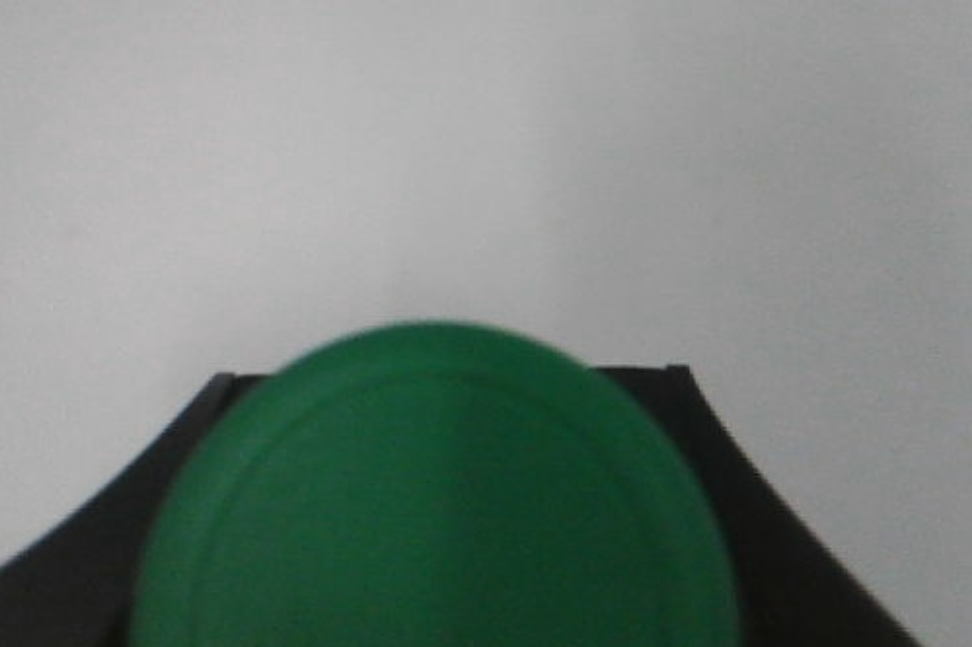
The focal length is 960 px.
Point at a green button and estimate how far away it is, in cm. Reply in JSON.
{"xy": [445, 515], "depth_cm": 7.5}
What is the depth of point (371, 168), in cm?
20.0
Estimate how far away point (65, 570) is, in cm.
7.8
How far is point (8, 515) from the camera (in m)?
0.170
